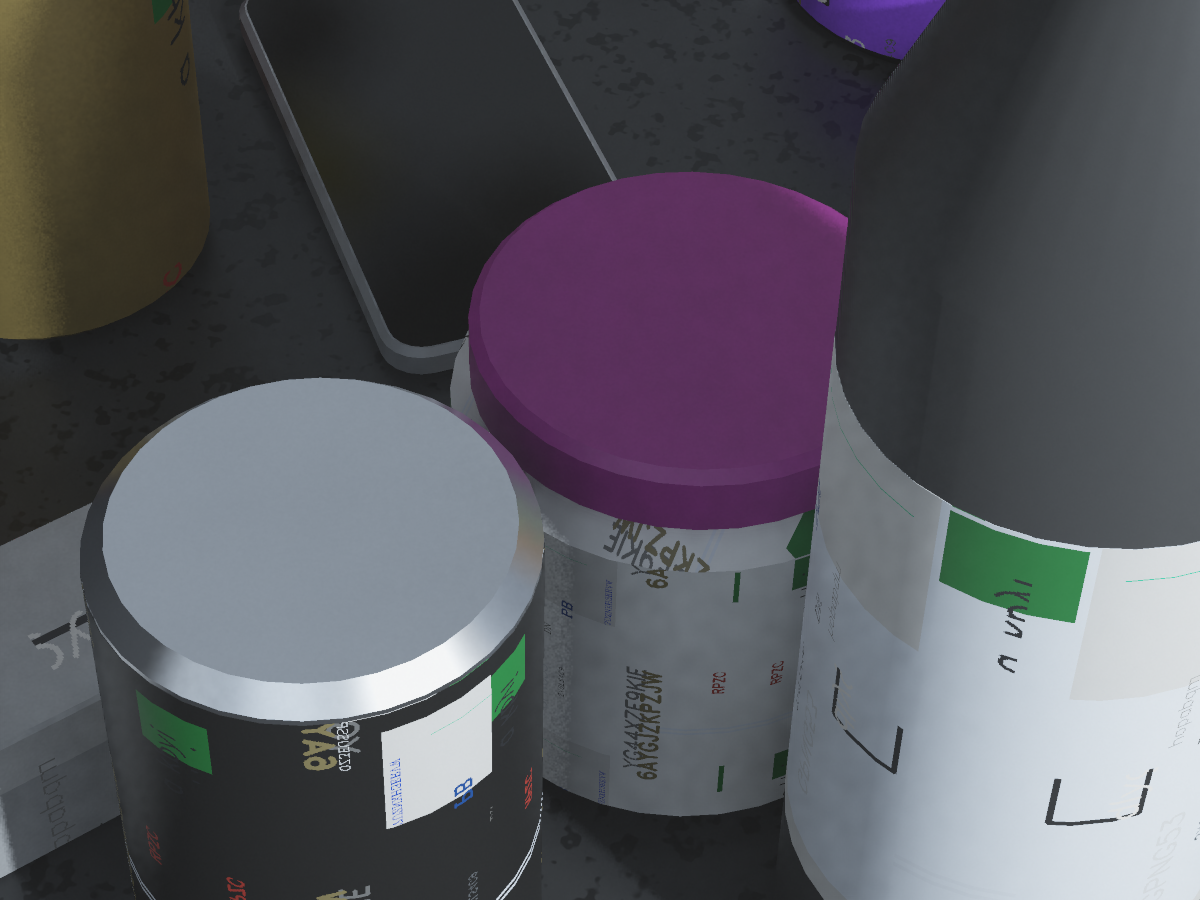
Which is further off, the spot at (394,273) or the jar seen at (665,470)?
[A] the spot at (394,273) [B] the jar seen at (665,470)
[A]
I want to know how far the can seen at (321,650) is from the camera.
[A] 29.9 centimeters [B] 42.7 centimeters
[B]
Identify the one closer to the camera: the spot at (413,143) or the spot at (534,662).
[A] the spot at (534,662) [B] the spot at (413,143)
[A]
